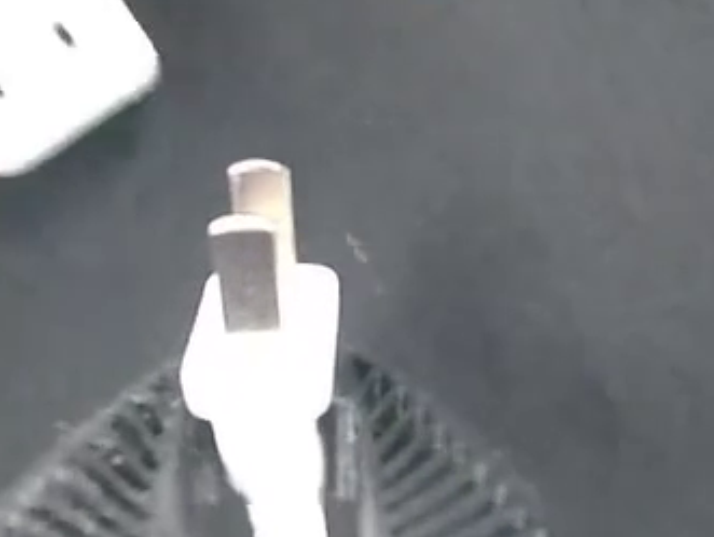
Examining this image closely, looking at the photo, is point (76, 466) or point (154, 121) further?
point (154, 121)

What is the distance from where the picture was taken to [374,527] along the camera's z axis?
0.097 m

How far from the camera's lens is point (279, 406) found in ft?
0.365

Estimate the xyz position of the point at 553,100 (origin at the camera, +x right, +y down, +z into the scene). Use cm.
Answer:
(3.3, -2.8, 16.5)

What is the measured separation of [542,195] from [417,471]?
7.7 cm

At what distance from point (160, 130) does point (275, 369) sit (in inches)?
2.42

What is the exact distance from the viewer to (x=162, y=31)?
0.154 meters

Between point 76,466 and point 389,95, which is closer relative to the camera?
point 76,466

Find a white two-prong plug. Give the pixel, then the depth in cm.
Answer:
[262,331], 10.9 cm

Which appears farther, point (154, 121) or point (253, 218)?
point (154, 121)

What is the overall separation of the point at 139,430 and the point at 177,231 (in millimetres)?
57

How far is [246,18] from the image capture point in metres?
0.155

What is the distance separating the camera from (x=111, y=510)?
9.6 cm

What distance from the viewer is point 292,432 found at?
11.3cm

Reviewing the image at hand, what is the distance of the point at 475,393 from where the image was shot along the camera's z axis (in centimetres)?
17.3

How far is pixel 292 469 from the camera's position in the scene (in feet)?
0.377

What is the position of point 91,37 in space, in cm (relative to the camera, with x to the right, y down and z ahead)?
(-3.9, -3.4, 14.3)

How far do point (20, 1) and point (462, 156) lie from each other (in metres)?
0.073
